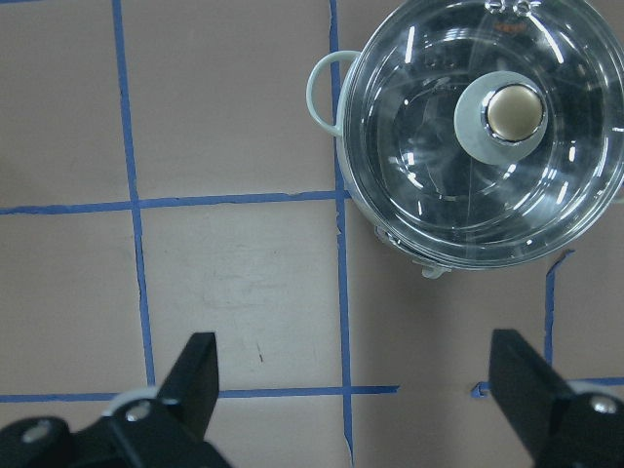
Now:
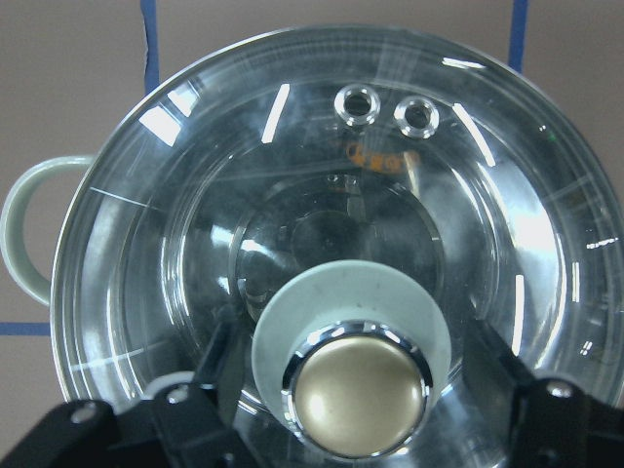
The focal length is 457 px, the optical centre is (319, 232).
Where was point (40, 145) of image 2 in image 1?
[264, 79]
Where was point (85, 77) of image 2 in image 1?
[292, 35]
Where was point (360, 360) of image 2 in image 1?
[514, 96]
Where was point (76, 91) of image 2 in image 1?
[287, 44]
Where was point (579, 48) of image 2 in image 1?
out of view
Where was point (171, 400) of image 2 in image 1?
on the gripper
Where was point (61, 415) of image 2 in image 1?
on the gripper
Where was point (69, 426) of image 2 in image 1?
on the gripper
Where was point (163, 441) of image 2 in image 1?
on the gripper
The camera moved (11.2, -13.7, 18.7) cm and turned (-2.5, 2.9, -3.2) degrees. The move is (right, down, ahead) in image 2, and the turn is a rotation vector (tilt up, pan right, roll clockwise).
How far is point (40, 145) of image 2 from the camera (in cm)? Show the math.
Match in image 1: (264, 79)
Lens distortion: small
Corrected for the turn = (264, 79) rotated by (2.5, -2.9, 3.2) degrees = (249, 52)
Shift in x = 249 - 40 = 209 px
Pixels from centre = 249 - 319 = -70 px
Depth = (focal length * move right - pixels from centre * move ahead) / shift = (457 * 11.2 - (-70) * 18.7) / 209 = (5118.4 - (-1309)) / 209 = 6427.4 / 209 = 30.8 cm
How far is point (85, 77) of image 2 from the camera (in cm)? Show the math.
Match in image 1: (292, 35)
Lens distortion: small
Corrected for the turn = (292, 35) rotated by (2.5, -2.9, 3.2) degrees = (280, 8)
Shift in x = 280 - 85 = 195 px
Pixels from centre = 280 - 319 = -39 px
Depth = (focal length * move right - pixels from centre * move ahead) / shift = (457 * 11.2 - (-39) * 18.7) / 195 = (5118.4 - (-729.3)) / 195 = 5847.7 / 195 = 30.0 cm
